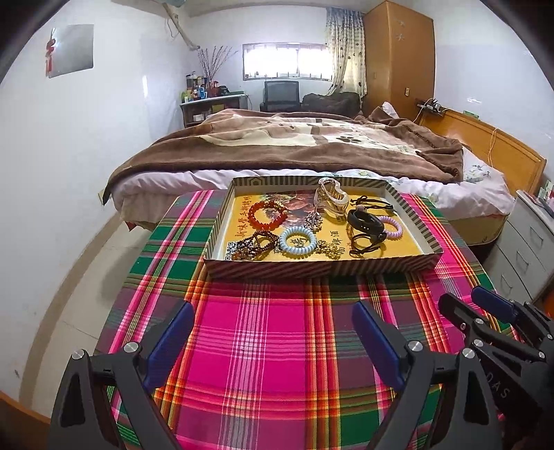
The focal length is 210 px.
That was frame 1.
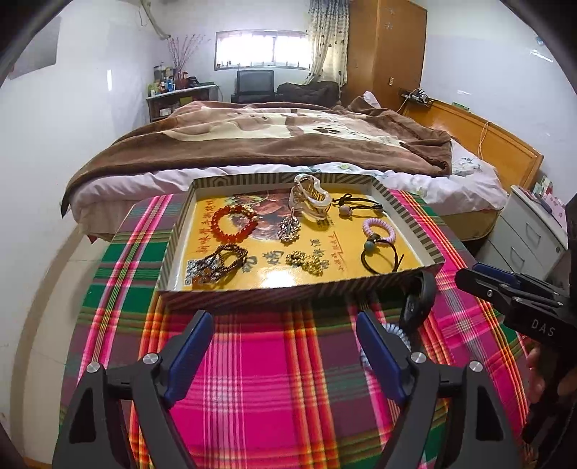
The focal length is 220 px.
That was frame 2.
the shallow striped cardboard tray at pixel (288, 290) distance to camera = 19.6 centimetres
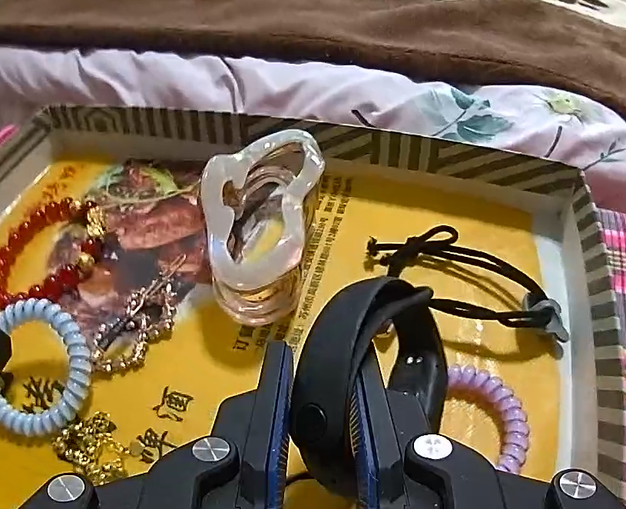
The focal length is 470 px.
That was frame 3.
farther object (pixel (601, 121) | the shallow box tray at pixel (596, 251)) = Pixel (601, 121)
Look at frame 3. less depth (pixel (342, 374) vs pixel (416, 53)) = Pixel (342, 374)
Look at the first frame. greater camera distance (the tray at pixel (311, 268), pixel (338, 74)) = Pixel (338, 74)
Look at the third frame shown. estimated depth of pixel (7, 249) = 21.6 centimetres
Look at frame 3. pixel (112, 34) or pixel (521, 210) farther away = Pixel (112, 34)
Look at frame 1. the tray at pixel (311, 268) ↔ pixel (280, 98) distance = 264.8 centimetres
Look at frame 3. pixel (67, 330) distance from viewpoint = 16.7 centimetres
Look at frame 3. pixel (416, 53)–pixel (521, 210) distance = 29.9 centimetres
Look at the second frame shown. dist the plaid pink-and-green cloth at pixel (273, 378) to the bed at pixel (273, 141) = 76.5 centimetres
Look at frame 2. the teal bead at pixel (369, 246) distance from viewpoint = 26.9 centimetres
